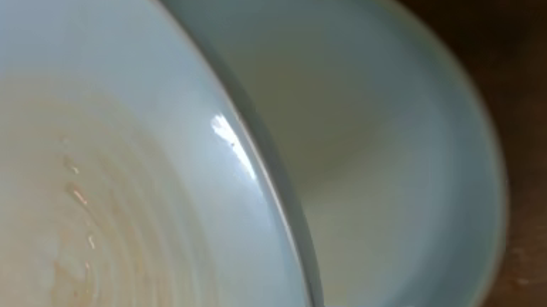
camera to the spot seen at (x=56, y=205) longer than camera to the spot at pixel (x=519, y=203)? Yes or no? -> no
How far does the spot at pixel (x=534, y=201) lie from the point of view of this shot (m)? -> 0.173 m
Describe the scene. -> Two pale, round-edged dishes fill most of this close-up, with the left one overlapping the other. The left dish has a shiny highlight near its rim and some wet-looking, brownish marks on its surface. A dark brown surface shows at the right edge.
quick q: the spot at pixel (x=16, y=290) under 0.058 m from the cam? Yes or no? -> no
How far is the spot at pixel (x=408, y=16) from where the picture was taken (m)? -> 0.165 m
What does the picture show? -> It shows a close-up of two pale, glossy plates or shallow dishes, one overlapping the other, on a dark brown surface.
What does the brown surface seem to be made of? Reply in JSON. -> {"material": "wood"}
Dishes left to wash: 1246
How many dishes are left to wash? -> There are 1246 dishes left to wash.
